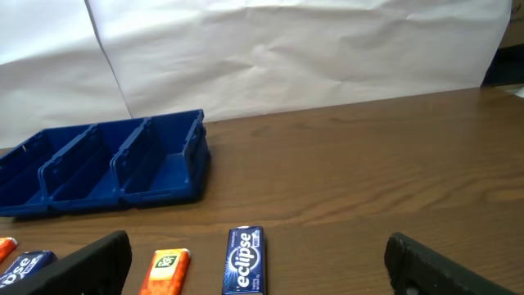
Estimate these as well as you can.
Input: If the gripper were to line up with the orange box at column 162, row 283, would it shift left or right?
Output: left
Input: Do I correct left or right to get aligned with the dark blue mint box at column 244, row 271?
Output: left
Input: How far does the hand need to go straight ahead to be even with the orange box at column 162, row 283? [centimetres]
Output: 9.4 cm
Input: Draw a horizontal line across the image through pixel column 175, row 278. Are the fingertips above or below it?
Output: above
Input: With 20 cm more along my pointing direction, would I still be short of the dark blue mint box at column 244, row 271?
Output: no
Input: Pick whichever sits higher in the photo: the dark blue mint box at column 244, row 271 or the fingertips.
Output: the fingertips
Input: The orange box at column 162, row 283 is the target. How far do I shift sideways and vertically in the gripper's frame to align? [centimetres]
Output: 9.9 cm left, 16.6 cm down
